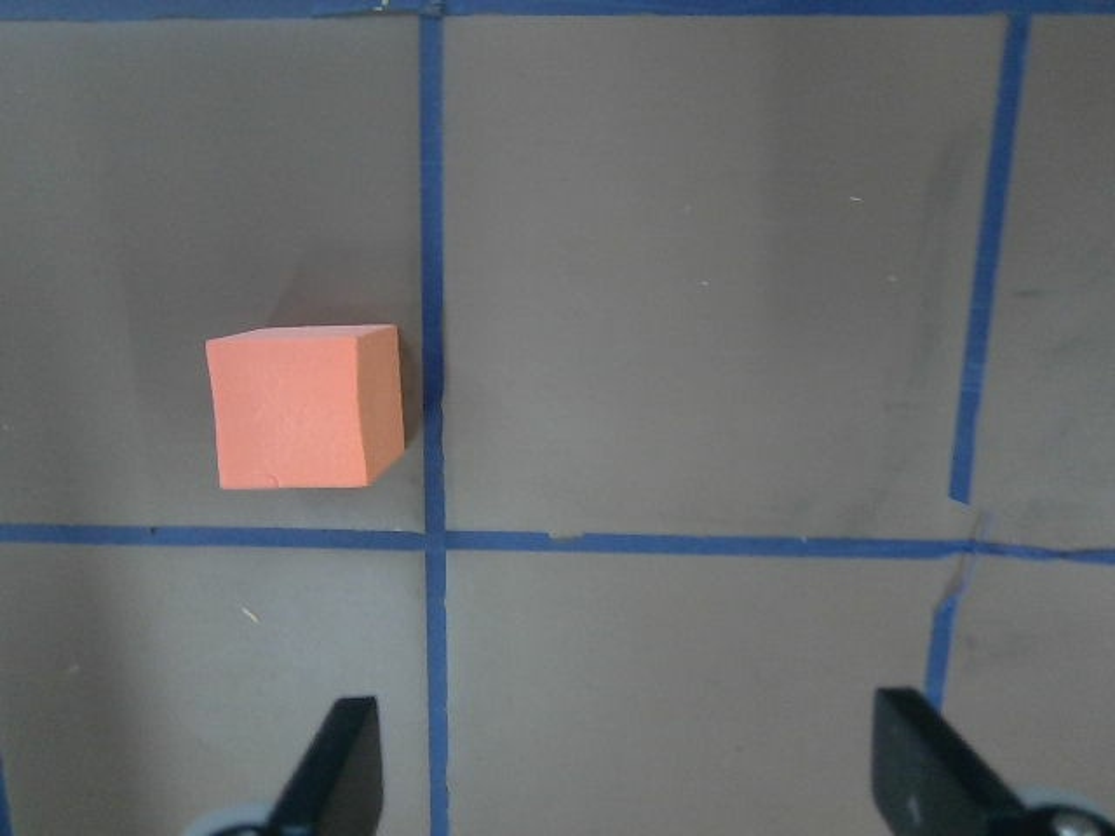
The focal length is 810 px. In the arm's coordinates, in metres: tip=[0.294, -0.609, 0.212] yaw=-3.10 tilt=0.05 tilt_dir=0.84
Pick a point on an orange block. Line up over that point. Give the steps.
Orange block: pixel (307, 399)
Going straight down, the gripper lands at: (607, 477)
Offset right in the image ≈ -0.116 m
Offset up in the image ≈ 0.047 m
Image right, in the arm's axes = (cos(yaw), sin(yaw)) = (cos(-3.10), sin(-3.10)) = (-0.999, -0.042)
Image up, in the arm's axes = (-sin(yaw), cos(yaw)) = (0.042, -0.999)
Move = offset right × image right + offset up × image up = -0.116 × (-0.999, -0.042) + 0.047 × (0.042, -0.999) = (0.118, -0.042) m
New position = tip + move = (0.294, -0.609) + (0.118, -0.042) = (0.412, -0.651) m
Length of the move = √(0.118² + (-0.042)²) = 0.125 m
Already lined up (within 0.02 m)? 0.125 ≥ 0.02, so no
